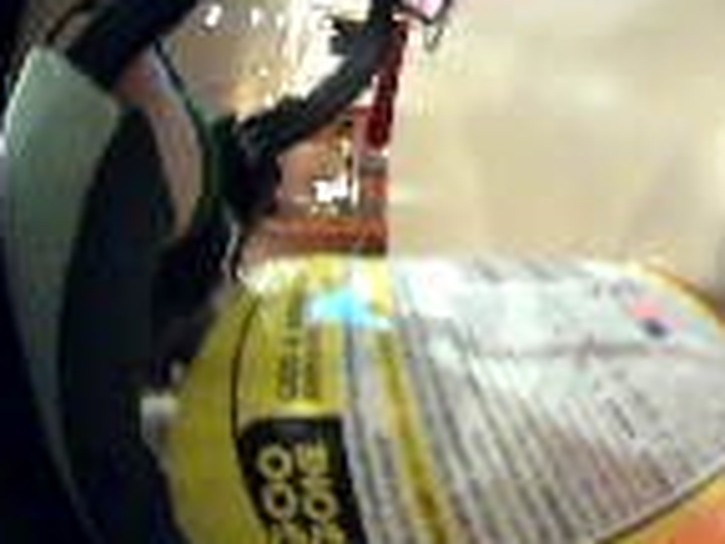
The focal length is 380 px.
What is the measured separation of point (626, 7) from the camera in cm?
8.8

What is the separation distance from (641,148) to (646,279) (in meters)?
0.045

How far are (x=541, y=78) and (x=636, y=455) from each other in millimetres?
164

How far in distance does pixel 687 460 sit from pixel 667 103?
3.76 inches

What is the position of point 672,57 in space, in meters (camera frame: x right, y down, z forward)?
(0.081, -0.061, 0.071)

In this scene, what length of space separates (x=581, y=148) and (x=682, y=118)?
52 mm

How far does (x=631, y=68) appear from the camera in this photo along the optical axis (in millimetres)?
89

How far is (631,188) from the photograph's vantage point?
97 mm

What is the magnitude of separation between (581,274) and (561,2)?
136 mm

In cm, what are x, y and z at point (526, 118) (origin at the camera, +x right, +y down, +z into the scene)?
(7.6, -7.6, 16.9)

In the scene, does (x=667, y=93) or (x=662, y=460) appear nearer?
(x=662, y=460)

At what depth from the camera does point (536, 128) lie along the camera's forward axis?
6.24 inches

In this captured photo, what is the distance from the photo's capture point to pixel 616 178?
104 mm

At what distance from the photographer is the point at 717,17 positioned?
0.052 metres

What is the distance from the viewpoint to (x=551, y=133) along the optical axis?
0.146 m

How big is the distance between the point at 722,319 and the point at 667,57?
0.080 metres

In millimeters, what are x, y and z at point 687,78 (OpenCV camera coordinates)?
(82, -52, 67)

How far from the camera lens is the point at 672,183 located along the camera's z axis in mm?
79

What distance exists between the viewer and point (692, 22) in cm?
6.1
